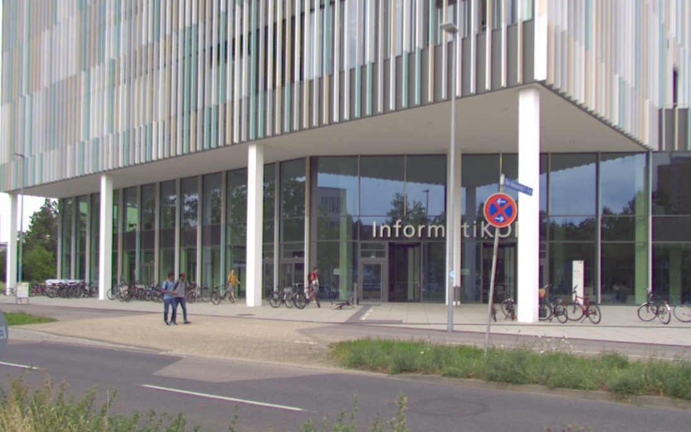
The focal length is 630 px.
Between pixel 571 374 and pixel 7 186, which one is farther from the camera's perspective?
pixel 7 186

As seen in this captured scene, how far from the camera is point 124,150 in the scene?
3835 cm

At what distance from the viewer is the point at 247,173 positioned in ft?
124

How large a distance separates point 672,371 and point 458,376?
123 inches

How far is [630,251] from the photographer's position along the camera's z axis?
164 feet

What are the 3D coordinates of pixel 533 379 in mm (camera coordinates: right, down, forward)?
(2888, 2456, 9589)

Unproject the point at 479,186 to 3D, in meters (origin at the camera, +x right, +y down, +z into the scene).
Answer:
(9.27, -1.93, 44.35)

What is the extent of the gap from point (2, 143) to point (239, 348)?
144 ft

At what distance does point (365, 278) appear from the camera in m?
34.0

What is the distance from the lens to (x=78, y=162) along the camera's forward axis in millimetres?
42309

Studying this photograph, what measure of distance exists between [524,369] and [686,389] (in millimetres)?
2198

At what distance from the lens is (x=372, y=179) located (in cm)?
4188

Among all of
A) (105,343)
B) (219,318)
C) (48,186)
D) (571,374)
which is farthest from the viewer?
(48,186)

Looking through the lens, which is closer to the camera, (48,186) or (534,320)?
(534,320)

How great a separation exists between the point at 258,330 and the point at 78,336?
5327 mm

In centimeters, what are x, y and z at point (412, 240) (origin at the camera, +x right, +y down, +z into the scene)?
(355, 131, 3387)

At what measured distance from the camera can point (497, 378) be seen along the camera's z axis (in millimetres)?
9896

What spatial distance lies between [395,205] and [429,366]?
78.1 feet

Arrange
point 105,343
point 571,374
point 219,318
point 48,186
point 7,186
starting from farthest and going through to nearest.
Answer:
point 7,186 > point 48,186 > point 219,318 > point 105,343 > point 571,374

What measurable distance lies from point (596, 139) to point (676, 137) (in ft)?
18.3

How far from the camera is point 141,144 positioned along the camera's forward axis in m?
37.2

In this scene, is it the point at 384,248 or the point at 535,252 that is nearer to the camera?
the point at 535,252

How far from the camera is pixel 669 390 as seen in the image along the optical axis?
28.6ft
